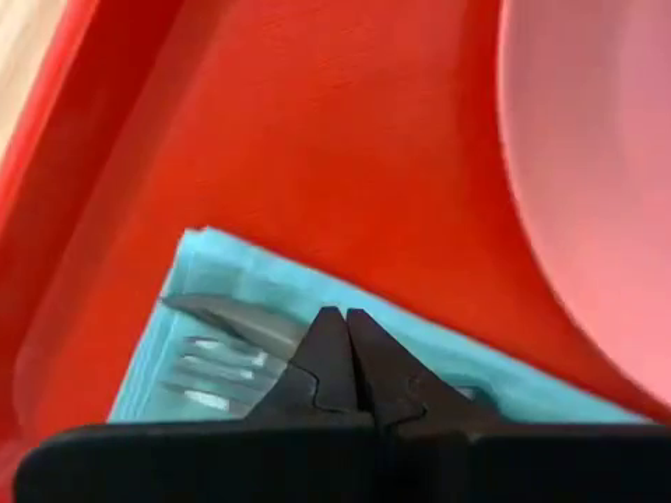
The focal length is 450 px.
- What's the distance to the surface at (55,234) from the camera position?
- 0.151 m
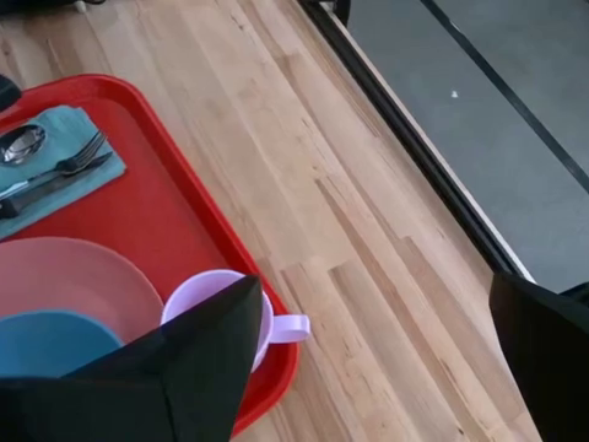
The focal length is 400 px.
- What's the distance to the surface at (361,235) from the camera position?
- 0.467 m
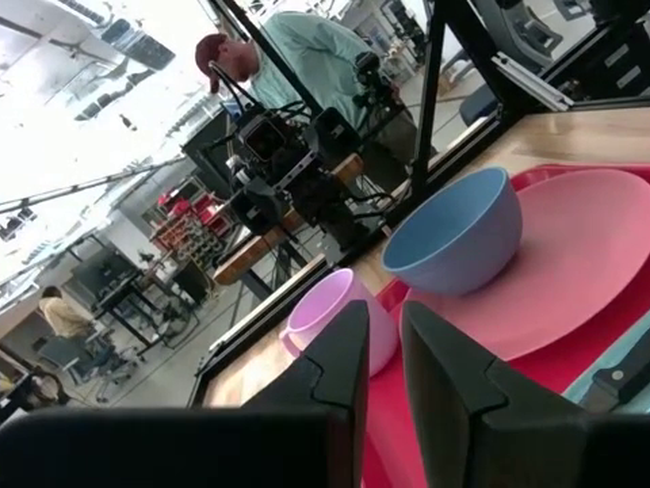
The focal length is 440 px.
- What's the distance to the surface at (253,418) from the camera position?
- 0.036 m
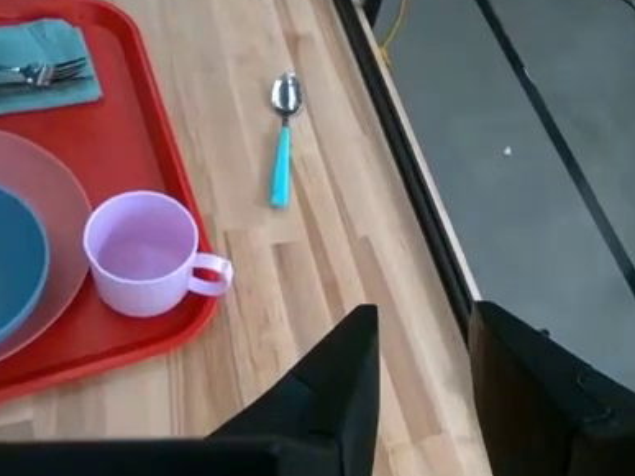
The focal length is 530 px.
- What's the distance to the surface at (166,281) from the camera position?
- 0.437 m
